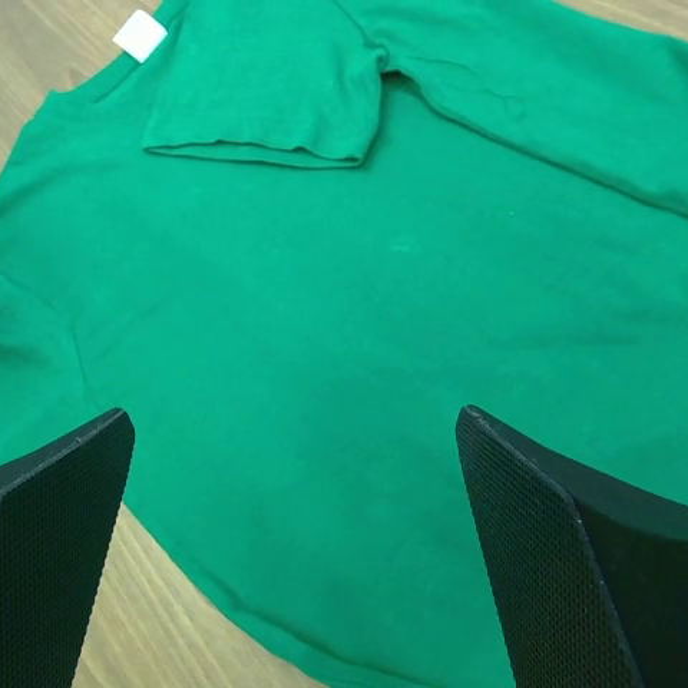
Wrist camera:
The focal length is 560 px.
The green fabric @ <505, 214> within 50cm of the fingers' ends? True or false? true
